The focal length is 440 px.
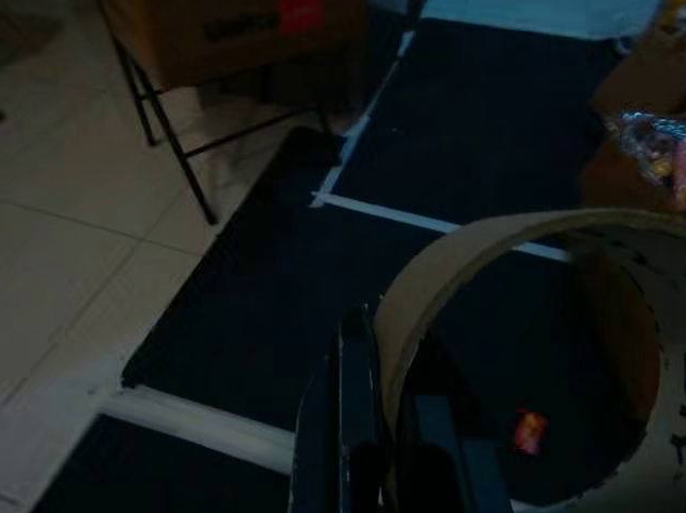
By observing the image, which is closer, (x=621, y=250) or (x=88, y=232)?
(x=621, y=250)

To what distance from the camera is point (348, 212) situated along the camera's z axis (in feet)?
3.758

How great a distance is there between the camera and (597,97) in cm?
129.2

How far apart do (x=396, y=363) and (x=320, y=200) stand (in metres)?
1.122

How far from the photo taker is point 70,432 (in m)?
0.812

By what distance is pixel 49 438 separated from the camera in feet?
2.645

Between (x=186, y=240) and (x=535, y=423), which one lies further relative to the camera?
(x=186, y=240)

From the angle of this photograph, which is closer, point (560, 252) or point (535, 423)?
point (535, 423)

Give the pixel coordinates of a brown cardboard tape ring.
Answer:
(515, 321)

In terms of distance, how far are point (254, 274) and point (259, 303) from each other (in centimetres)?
8.5

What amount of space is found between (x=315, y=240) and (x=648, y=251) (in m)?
1.007

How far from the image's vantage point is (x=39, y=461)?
2.567ft

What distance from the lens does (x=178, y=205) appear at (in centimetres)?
117.7

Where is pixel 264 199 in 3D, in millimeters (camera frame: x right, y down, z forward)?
(-209, -153, 1183)

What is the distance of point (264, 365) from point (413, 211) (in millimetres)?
545

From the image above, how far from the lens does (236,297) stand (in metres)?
0.979

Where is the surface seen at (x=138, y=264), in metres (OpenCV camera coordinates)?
(-0.488, 0.019, 1.052)

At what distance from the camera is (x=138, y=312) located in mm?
967
